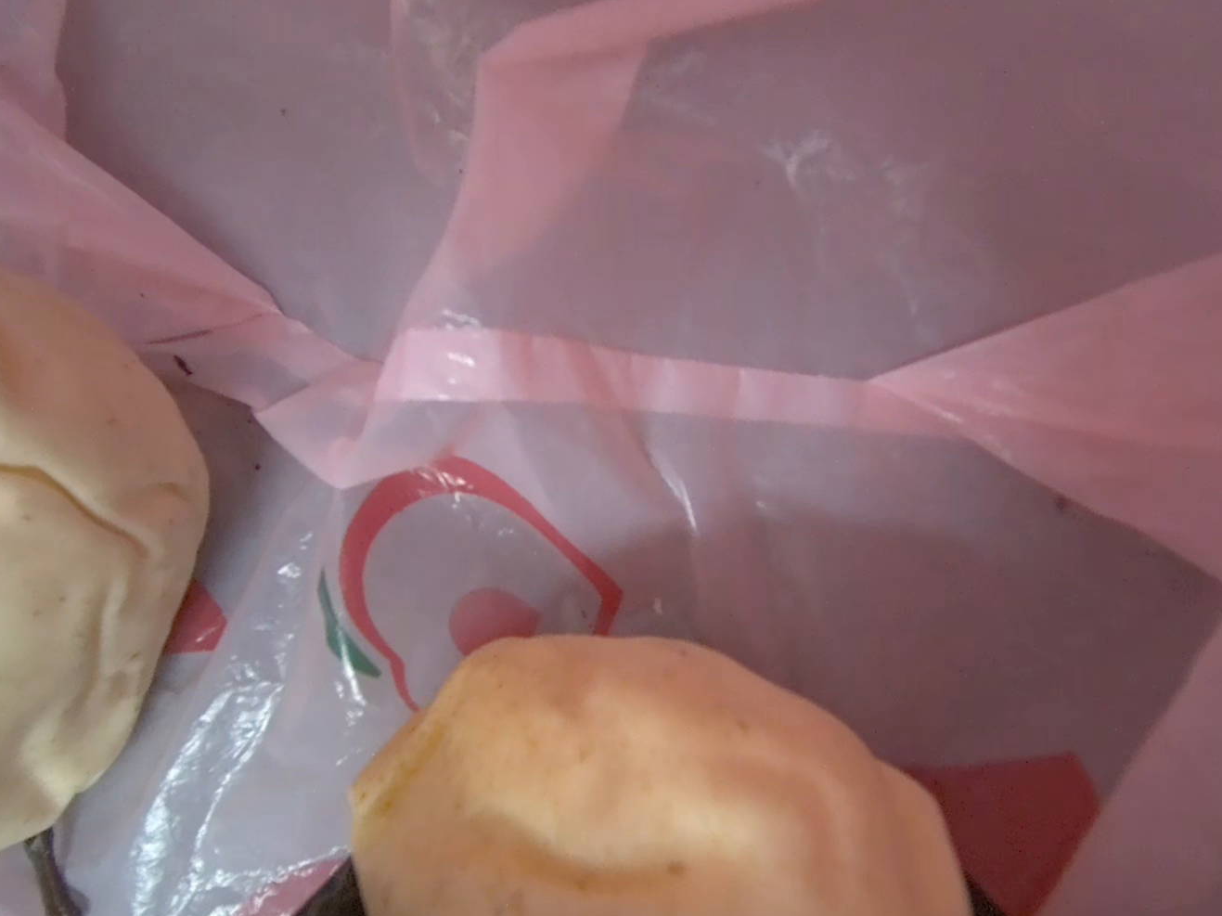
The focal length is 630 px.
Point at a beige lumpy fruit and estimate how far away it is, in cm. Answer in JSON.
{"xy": [669, 901], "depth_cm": 6.4}
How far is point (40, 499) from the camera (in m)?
0.09
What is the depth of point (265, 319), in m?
0.13
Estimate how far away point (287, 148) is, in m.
0.14
